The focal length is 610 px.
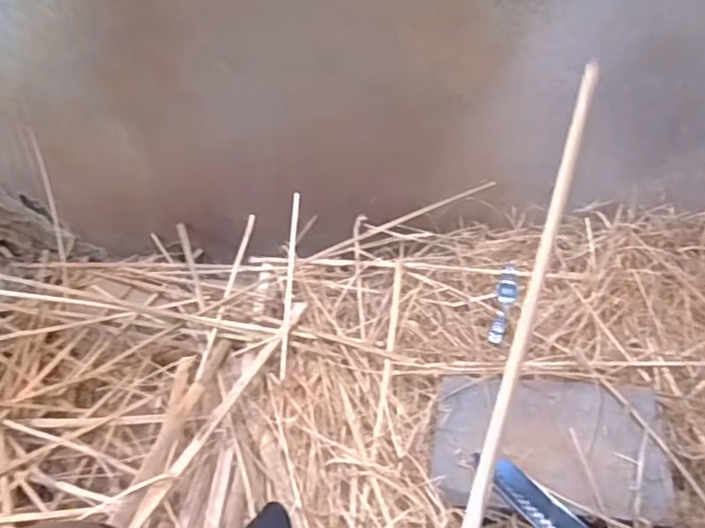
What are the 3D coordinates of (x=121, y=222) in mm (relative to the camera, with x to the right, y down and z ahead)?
(-473, -86, 1251)

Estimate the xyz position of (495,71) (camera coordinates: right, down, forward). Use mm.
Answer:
(216, -291, 925)

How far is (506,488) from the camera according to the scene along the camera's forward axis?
73.1 cm

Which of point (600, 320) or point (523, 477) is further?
point (600, 320)

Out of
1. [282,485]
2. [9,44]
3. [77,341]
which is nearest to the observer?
[282,485]

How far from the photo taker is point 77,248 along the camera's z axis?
51.15 inches

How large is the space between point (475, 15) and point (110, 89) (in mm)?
620

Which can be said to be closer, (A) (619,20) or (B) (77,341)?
(A) (619,20)

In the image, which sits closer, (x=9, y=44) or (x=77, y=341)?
(x=9, y=44)

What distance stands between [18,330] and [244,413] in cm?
51.0

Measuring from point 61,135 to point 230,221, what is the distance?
34.1 centimetres

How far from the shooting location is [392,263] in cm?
106.1

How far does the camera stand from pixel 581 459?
0.728 m

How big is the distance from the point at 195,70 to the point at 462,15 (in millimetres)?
432

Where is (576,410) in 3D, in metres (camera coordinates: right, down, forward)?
(0.289, 0.188, 0.793)

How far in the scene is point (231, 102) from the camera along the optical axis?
101.4 centimetres

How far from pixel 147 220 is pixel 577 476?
0.917m

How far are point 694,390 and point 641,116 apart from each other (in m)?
0.416

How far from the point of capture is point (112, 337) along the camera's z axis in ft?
3.628

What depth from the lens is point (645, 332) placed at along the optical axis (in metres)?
0.909

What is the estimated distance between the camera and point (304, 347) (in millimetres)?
999

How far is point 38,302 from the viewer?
3.691 feet

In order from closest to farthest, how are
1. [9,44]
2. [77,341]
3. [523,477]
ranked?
[523,477]
[9,44]
[77,341]
